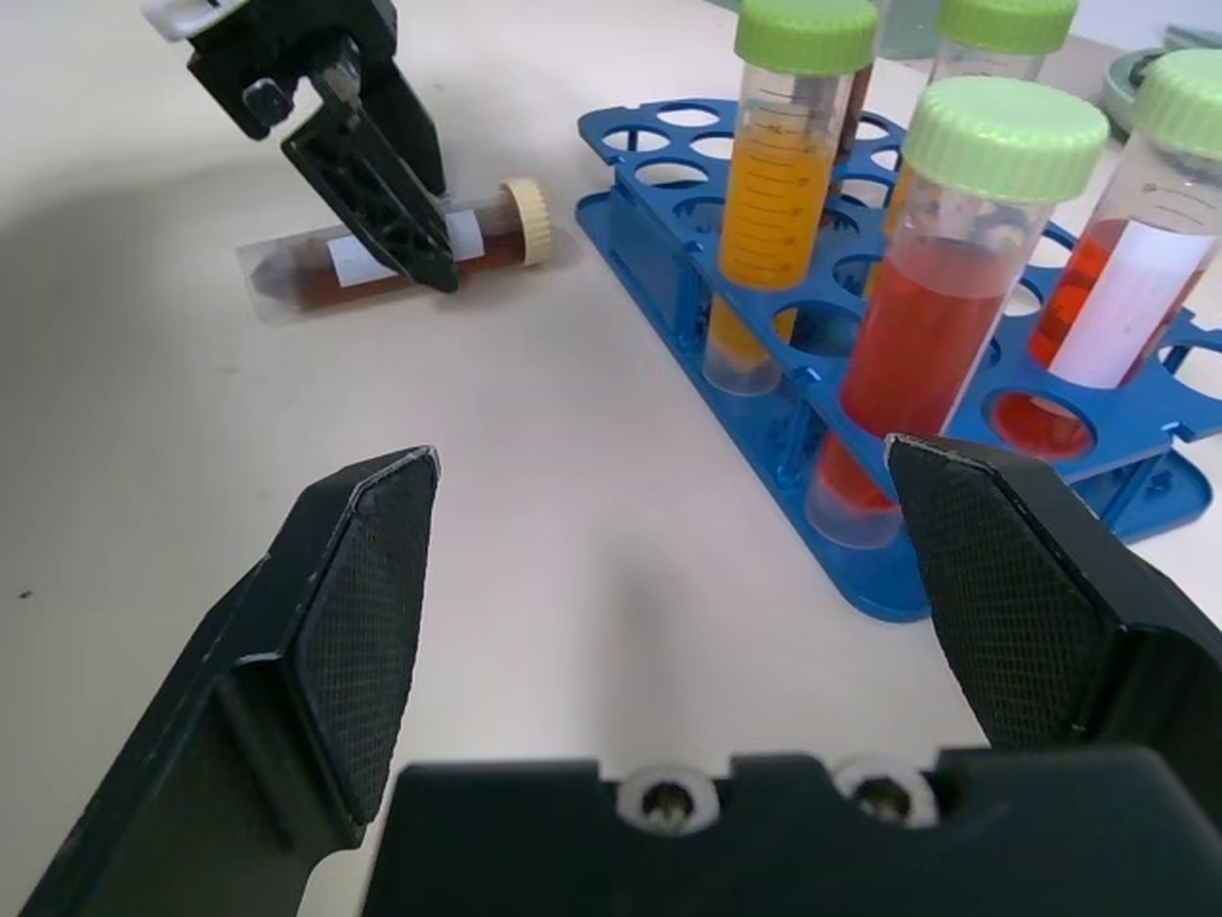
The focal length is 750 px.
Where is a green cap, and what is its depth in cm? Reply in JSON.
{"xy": [995, 138], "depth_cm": 13.2}
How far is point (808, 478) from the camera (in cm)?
22.0
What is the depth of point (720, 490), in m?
0.226
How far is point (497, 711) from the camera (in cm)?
17.2
